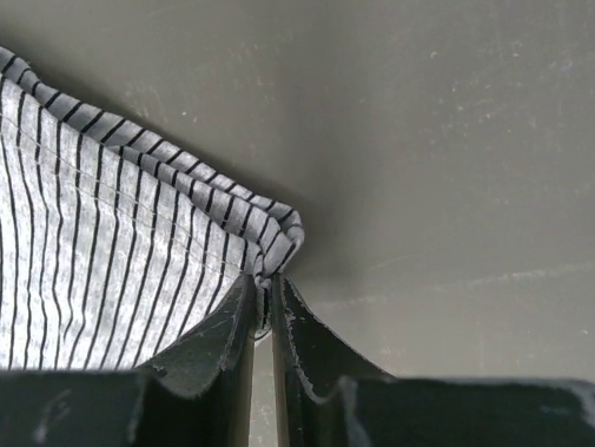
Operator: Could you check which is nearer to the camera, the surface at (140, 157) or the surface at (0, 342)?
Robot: the surface at (140, 157)
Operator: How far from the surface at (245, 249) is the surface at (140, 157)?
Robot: approximately 44 mm
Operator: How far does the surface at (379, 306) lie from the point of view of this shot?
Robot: approximately 155 mm
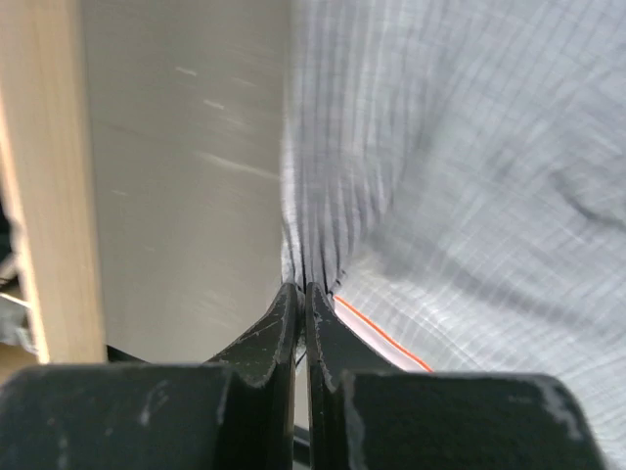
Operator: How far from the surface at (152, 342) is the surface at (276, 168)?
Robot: approximately 181 mm
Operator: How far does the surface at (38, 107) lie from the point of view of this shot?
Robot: approximately 193 mm
